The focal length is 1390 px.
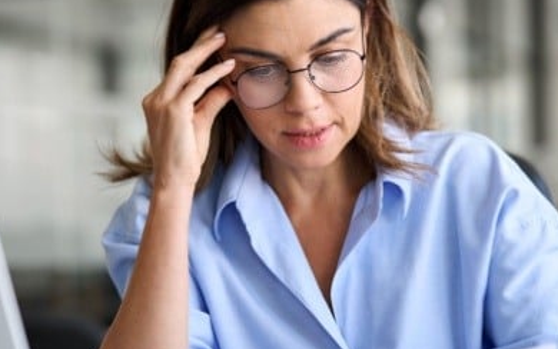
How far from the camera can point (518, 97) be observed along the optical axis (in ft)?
33.1

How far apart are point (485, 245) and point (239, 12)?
0.38 meters

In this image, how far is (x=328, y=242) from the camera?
5.50ft

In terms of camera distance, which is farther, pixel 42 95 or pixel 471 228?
pixel 42 95

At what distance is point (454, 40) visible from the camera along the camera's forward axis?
378 inches

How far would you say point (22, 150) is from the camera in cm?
511

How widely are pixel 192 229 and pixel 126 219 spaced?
0.08 m

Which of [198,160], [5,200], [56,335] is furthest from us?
[5,200]

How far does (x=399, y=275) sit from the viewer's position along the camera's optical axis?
159 centimetres

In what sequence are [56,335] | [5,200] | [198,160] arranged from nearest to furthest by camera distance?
1. [198,160]
2. [56,335]
3. [5,200]

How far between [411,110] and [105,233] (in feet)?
1.35

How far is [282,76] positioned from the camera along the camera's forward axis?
1.56 metres

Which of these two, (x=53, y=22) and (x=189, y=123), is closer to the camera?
(x=189, y=123)

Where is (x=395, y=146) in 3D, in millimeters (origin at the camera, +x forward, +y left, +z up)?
(1664, -140, 34)

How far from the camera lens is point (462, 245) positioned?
1578mm

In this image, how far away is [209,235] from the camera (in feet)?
5.45

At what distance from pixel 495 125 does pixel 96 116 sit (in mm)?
4935

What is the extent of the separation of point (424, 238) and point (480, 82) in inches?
327

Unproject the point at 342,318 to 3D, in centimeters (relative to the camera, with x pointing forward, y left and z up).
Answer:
(160, -7, -17)

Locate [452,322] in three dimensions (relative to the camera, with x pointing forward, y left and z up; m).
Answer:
(1.59, -0.20, -0.17)

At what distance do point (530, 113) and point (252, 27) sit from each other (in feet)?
28.8

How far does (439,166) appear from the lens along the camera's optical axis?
64.0 inches

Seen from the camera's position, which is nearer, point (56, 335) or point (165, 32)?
point (165, 32)
